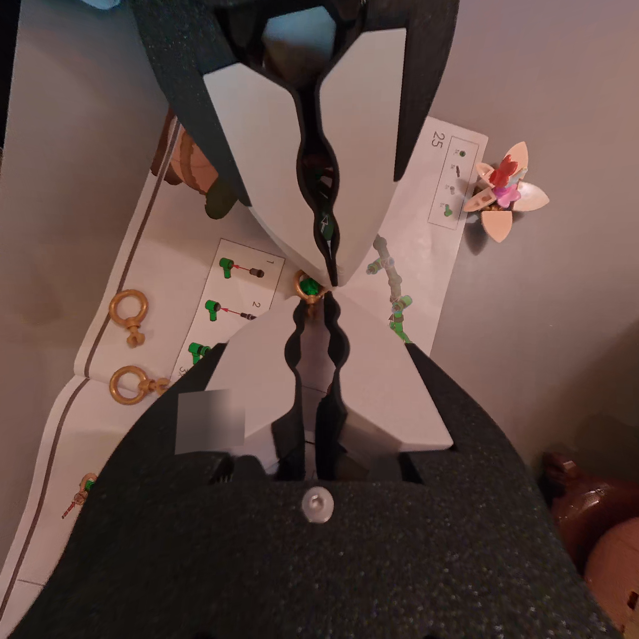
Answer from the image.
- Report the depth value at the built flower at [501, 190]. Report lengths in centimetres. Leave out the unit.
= 14.4
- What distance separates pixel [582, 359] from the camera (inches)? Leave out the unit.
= 6.1
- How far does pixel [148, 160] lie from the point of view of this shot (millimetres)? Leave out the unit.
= 147
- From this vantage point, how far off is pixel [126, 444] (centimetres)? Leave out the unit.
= 6.3
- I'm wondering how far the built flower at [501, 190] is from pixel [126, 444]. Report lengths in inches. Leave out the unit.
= 7.5
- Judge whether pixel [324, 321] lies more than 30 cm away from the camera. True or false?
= False.
